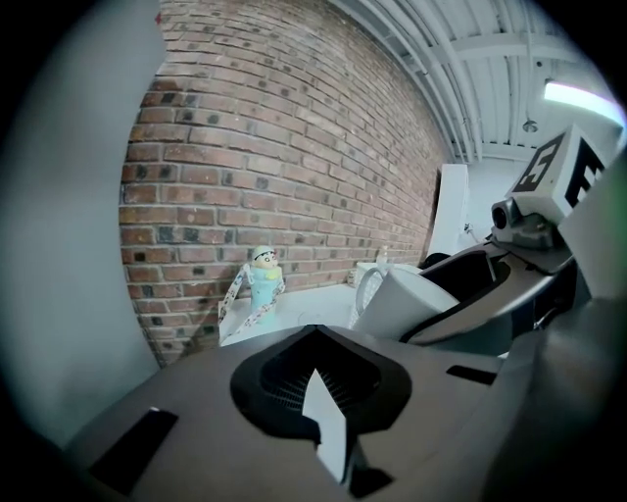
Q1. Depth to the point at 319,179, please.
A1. 54.2 centimeters

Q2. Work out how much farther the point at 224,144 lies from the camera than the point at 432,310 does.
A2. 26.6 centimeters

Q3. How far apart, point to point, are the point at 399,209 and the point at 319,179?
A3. 67.7 centimeters

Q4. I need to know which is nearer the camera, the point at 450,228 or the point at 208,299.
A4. the point at 208,299

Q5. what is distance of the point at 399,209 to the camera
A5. 91.2 centimeters

